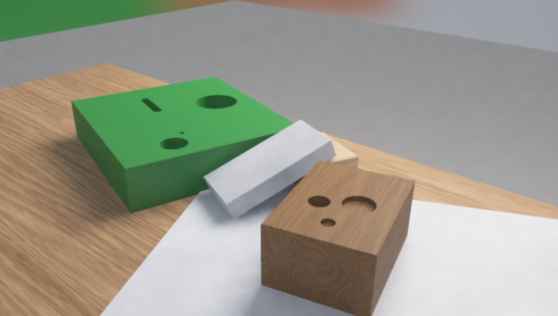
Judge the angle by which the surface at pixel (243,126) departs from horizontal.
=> 0°
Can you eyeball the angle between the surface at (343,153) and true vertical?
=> 90°
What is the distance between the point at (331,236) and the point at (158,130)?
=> 271 millimeters
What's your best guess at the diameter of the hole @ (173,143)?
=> 29 millimeters
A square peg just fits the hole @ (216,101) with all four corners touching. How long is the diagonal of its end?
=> 51 millimeters
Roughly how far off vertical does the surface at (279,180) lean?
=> 0°
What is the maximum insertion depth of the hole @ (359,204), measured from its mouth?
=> 5 millimeters
